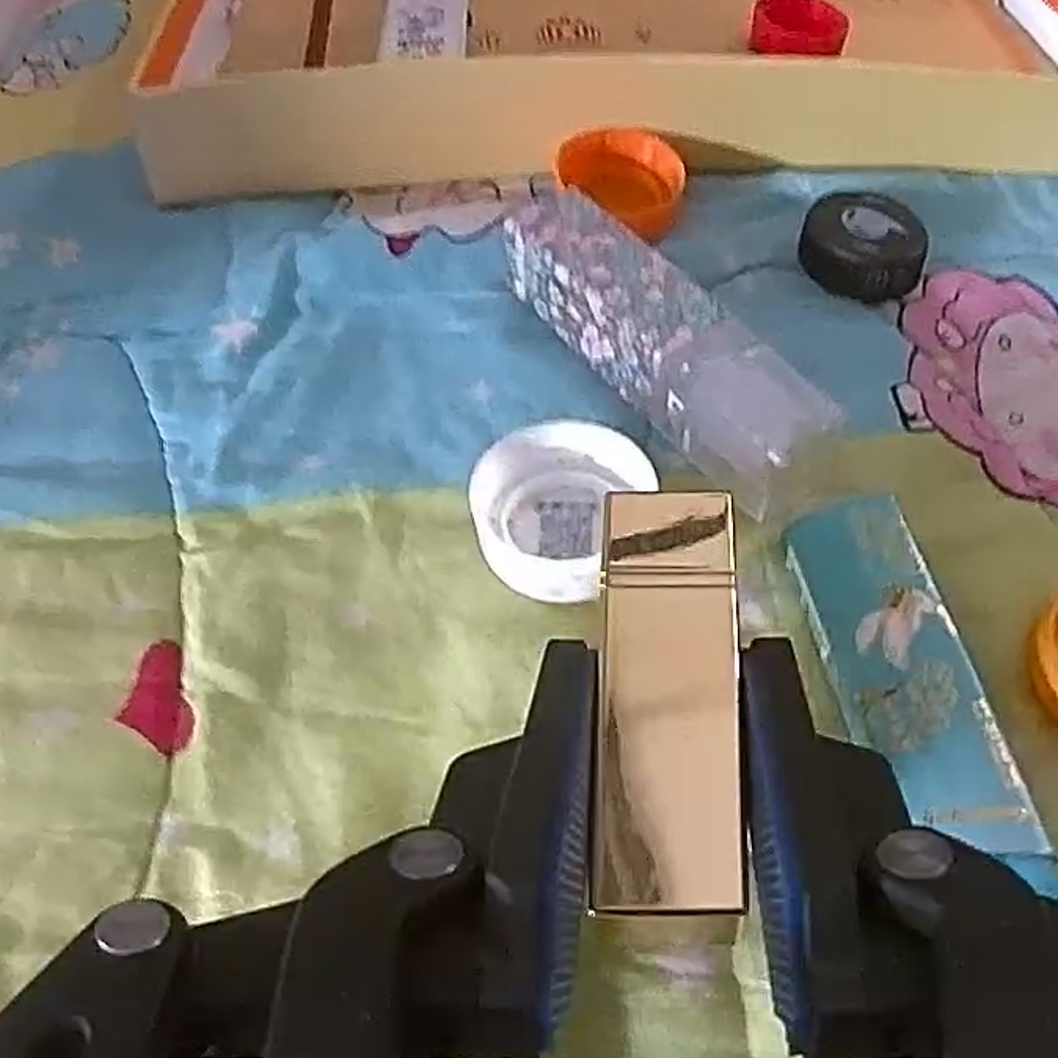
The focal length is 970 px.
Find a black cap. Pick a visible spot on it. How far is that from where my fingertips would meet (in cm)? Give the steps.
Where the fingertips would meet: pixel (671, 668), depth: about 13.1 cm
Black cap: pixel (862, 247), depth: about 21.1 cm
Forward = object depth - fingertip depth = 21.1 - 13.1 = 8.0 cm
Right of the fingertips: about 4.3 cm
Down from the fingertips: about -7.3 cm
Total distance = sqrt(forward^2 + right^2 + down^2) = sqrt(8.0^2 + 4.3^2 + (-7.3)^2) = 11.7 cm
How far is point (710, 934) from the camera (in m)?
0.121
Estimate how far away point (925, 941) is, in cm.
7.1
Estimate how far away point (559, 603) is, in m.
0.154
